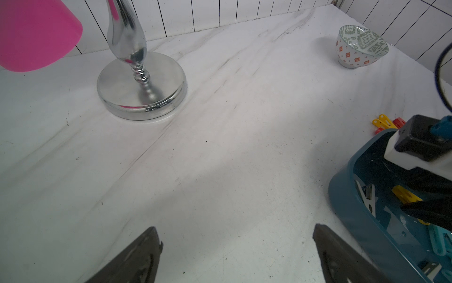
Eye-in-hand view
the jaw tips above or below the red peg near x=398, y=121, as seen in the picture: Below.
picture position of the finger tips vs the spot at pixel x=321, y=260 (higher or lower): Higher.
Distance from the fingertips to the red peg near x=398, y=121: 16.3 inches.
